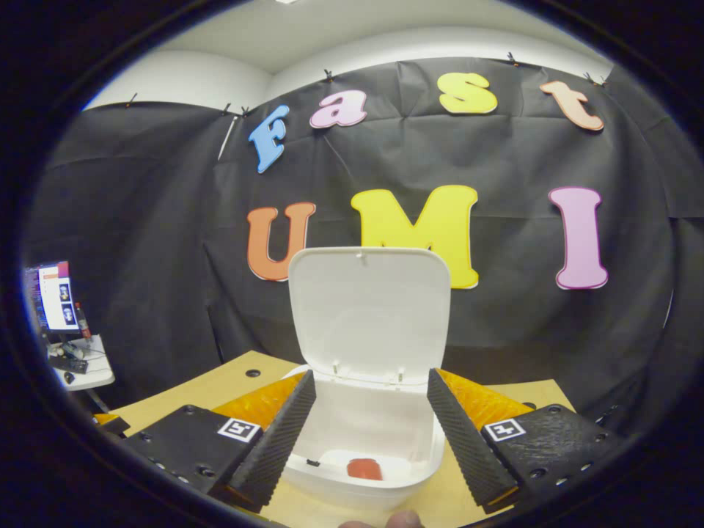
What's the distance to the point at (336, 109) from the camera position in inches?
27.4 inches
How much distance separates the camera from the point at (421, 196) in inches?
22.4 inches
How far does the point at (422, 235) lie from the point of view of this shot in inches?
22.5 inches
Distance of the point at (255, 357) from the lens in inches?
30.9 inches
